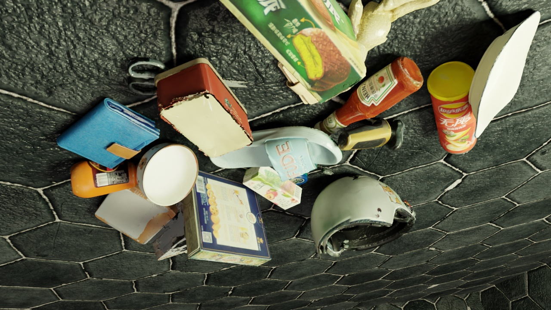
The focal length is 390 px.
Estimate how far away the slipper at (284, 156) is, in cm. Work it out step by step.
Edges: (214, 164), (337, 146)
Physical span across the line of sight ≈ 22.6 cm
Span in pixels = √((337 − 214)² + (164 − 146)²) = 124 px
Distance = focal length × physical span / span in pixels = 390 × 22.6 / 124 = 71.1 cm
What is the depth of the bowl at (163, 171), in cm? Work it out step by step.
Edges: (167, 143), (167, 206)
Physical span across the line of sight ≈ 11.4 cm
Span in pixels = 206 − 143 = 63 px
Distance = focal length × physical span / span in pixels = 390 × 11.4 / 63 = 70.6 cm
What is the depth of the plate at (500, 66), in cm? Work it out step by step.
Edges: (522, 22), (477, 137)
Physical span across the line of sight ≈ 19.0 cm
Span in pixels = √((522 − 477)² + (137 − 22)²) = 123 px
Distance = focal length × physical span / span in pixels = 390 × 19.0 / 123 = 60.2 cm
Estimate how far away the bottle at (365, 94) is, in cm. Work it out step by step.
Edges: (322, 131), (418, 67)
Physical span across the line of sight ≈ 19.2 cm
Span in pixels = √((418 − 322)² + (131 − 67)²) = 115 px
Distance = focal length × physical span / span in pixels = 390 × 19.2 / 115 = 65.1 cm
